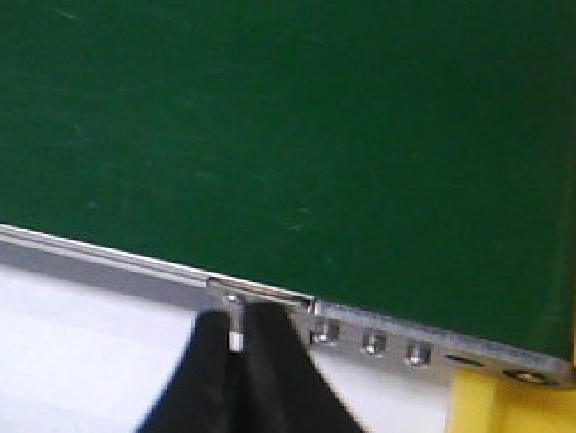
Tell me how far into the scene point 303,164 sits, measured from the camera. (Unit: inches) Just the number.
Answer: 11.2
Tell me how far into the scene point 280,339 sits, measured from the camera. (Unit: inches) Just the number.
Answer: 4.1
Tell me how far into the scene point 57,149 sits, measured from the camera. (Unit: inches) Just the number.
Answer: 11.3
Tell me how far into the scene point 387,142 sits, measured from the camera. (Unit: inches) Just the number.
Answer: 11.3
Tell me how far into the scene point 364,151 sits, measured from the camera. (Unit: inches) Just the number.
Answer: 11.3
